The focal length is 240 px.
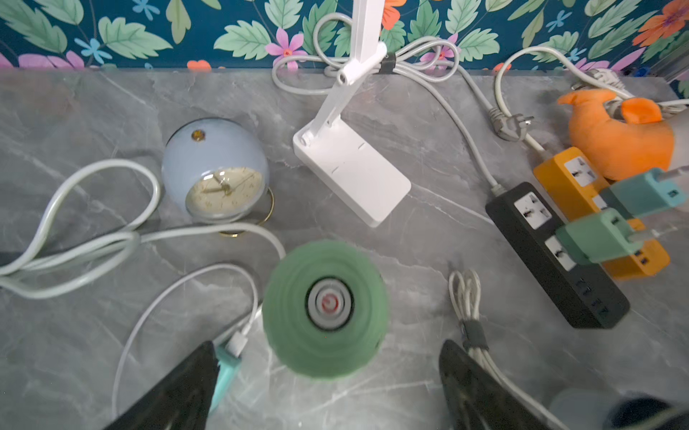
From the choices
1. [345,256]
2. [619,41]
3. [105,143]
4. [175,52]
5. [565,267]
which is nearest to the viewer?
[345,256]

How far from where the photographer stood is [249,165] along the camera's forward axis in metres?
0.21

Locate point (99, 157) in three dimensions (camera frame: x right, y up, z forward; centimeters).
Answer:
(-26.7, 6.3, 27.5)

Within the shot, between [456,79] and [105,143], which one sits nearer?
[105,143]

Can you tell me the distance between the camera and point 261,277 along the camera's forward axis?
0.25 metres

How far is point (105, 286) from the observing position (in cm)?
23.1

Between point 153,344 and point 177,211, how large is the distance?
0.403 ft

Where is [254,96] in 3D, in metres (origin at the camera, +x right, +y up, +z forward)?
(-0.108, 0.155, 0.330)

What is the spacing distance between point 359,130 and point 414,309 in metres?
0.22

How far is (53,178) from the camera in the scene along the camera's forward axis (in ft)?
0.85

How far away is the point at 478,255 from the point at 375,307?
0.20 m

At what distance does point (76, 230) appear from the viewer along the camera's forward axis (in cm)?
24.5

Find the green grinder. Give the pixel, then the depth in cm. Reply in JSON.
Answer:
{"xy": [323, 309], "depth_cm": 14.0}

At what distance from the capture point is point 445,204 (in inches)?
12.01

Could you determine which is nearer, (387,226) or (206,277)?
(206,277)

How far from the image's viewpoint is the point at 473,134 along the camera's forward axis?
35.1 cm

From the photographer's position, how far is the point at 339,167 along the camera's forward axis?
0.28m

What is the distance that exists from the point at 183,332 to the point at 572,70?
0.65m
